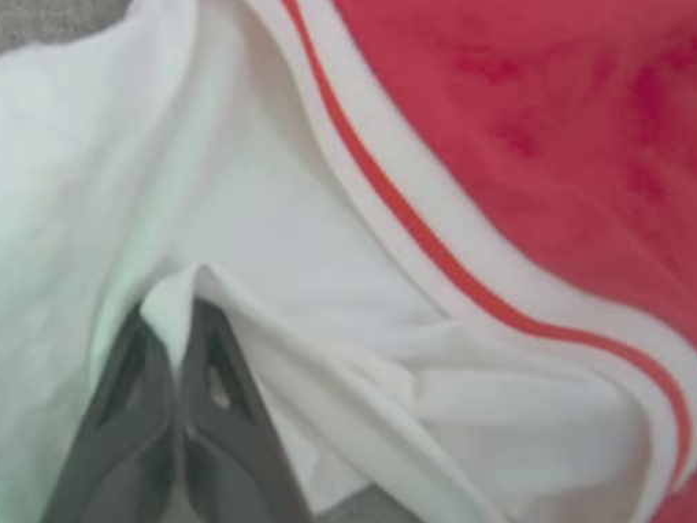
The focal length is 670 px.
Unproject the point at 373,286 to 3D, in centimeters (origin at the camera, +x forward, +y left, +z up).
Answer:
(13.1, -0.4, -0.5)

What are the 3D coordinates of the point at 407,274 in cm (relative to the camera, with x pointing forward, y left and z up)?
(12.9, -1.0, -0.2)

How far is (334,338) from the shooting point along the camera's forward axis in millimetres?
123

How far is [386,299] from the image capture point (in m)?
0.131

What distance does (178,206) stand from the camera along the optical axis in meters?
0.112

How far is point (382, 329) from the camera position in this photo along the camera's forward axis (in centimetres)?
13.0

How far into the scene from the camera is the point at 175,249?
110 millimetres

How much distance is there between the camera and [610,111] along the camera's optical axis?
161 millimetres

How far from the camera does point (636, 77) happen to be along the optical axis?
16.8 centimetres

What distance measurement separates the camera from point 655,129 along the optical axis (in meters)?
0.172

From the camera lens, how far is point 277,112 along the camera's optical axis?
0.395 ft
